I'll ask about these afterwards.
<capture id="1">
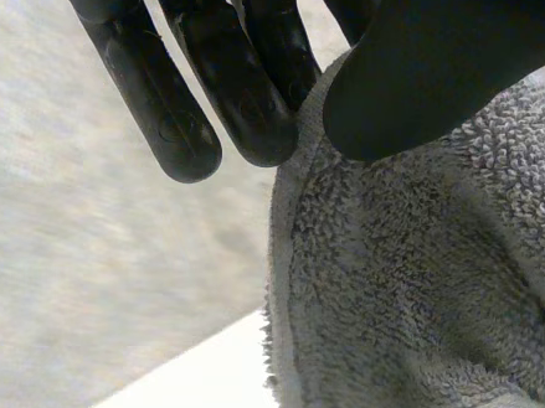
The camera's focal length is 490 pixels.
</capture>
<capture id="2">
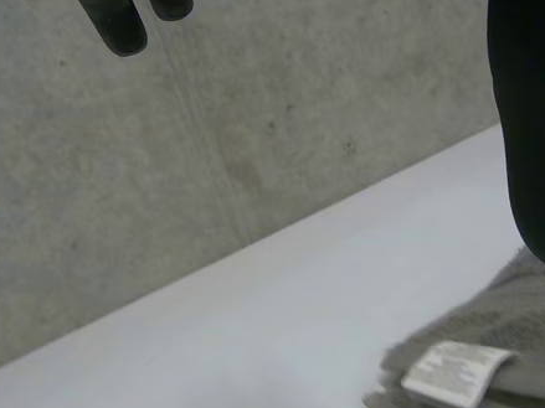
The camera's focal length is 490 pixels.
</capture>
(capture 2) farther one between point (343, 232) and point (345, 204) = point (345, 204)
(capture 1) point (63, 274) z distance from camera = 580 millimetres
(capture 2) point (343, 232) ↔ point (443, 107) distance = 356 millimetres
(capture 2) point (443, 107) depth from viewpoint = 845 millimetres
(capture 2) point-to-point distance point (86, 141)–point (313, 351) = 396 millimetres
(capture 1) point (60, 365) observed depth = 590 millimetres
